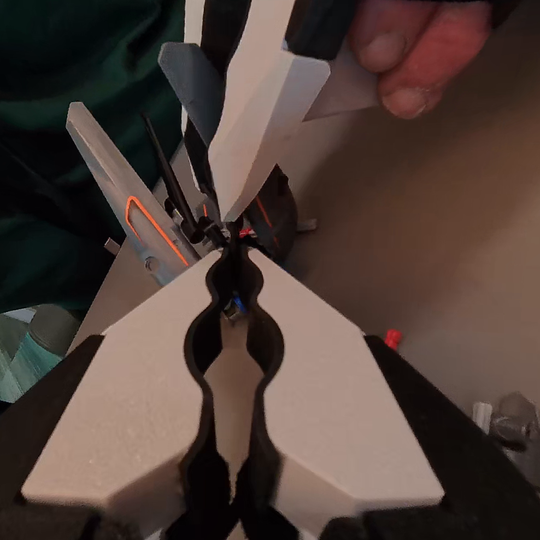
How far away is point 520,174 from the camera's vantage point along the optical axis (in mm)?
155

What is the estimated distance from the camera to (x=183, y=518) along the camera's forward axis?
16.7cm

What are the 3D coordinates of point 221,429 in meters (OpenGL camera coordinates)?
(-0.023, -0.071, -0.189)

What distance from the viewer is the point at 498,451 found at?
0.072 meters

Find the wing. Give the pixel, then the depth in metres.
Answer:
(118, 188), 0.179 metres

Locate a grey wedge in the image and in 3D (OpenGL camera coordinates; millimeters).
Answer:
[522,444], at (64, -45, -117)

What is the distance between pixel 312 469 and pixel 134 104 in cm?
30.3

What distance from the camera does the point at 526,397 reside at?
124mm

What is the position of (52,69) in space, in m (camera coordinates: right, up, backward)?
(-0.142, 0.128, -0.280)

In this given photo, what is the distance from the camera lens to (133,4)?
30.1 cm

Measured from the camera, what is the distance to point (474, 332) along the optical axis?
0.141m

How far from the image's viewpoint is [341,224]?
0.196 m

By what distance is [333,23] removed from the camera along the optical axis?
0.342 ft
